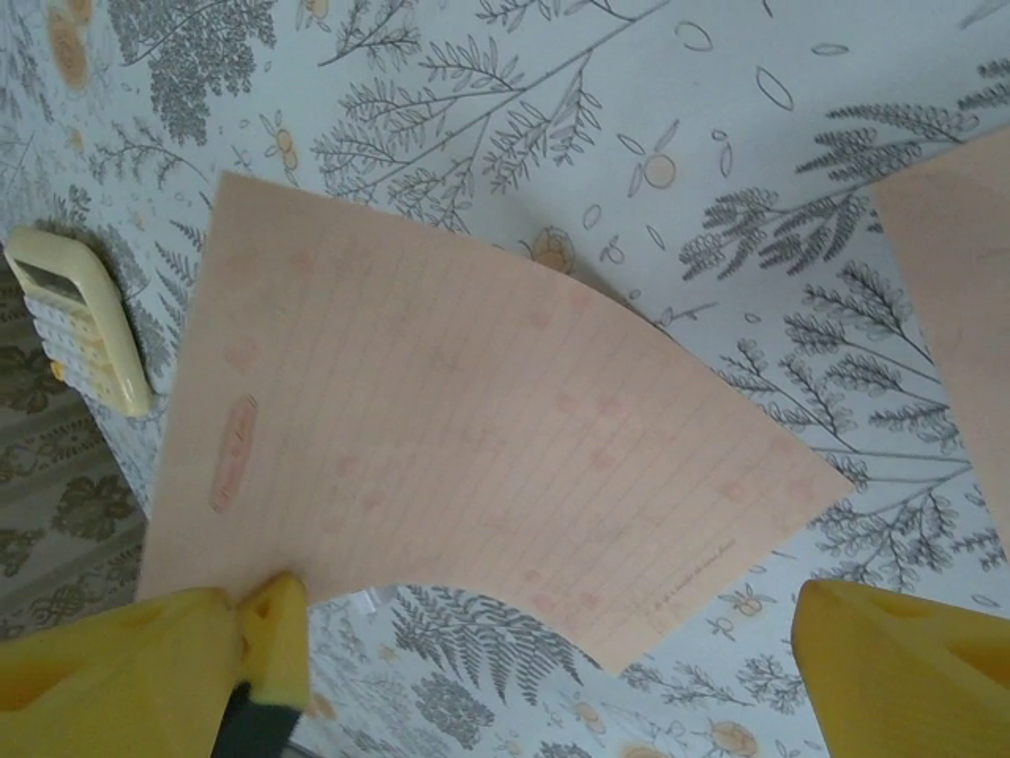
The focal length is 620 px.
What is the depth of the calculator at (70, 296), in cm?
42.1
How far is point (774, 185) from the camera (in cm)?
15.7
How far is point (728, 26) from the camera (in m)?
0.149
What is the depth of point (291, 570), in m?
0.194
